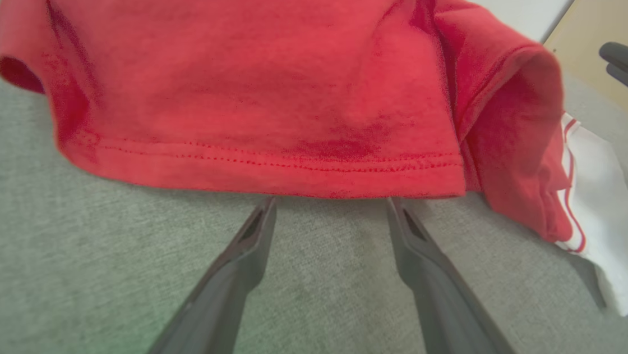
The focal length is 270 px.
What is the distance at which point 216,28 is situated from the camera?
105 mm

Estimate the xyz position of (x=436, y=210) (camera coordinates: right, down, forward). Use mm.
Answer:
(66, 18, 143)

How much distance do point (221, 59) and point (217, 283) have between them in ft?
0.26

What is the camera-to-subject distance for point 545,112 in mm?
107

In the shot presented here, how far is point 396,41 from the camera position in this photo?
0.406ft

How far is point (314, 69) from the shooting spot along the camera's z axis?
0.347ft

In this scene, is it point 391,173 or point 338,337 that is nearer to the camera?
point 338,337

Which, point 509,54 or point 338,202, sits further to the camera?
point 338,202

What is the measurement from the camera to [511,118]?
118 millimetres

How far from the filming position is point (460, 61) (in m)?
0.12

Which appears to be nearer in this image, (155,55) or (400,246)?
(400,246)

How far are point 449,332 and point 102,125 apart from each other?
0.14 metres

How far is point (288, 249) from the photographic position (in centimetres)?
11.0

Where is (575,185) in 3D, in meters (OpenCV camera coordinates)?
(0.192, 0.006, 0.185)

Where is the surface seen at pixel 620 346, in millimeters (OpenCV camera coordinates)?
(159, 87, 117)

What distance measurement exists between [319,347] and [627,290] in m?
0.19

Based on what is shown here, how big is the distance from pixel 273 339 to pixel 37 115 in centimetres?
14.0

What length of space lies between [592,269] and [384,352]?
150 mm

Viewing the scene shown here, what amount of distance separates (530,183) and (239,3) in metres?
0.15

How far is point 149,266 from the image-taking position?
3.69 inches

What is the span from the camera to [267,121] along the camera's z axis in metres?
0.11
